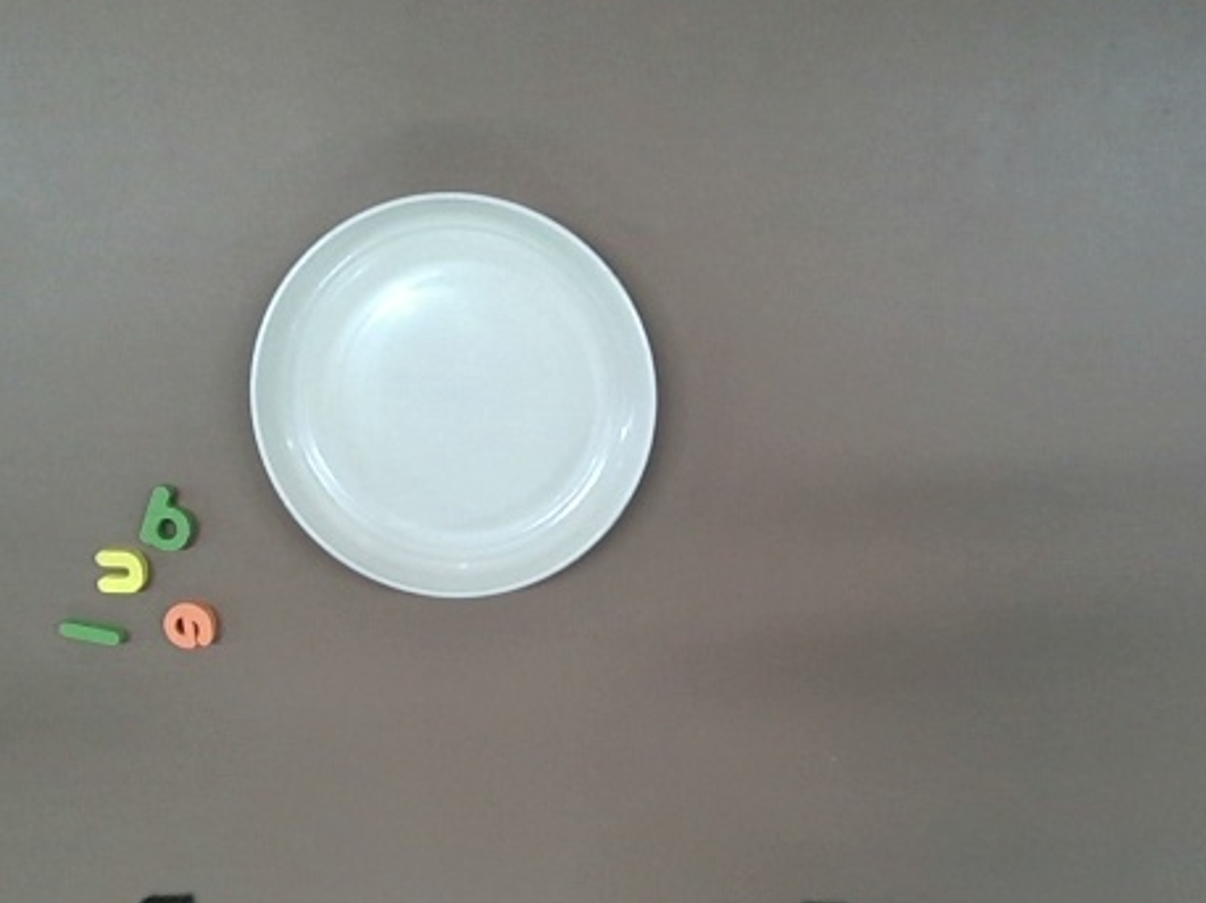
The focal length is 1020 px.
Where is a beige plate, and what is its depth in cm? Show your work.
Location: (454, 393)
Opposite edges: (251, 396), (656, 396)
Span in the image = 656 - 251 = 405 px
True span ~ 19.8 cm
Distance = focal length * true span / span in the image = 1020 * 19.8 / 405 = 49.9 cm
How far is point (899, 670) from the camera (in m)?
0.567
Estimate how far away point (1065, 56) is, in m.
0.489
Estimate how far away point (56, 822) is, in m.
0.580
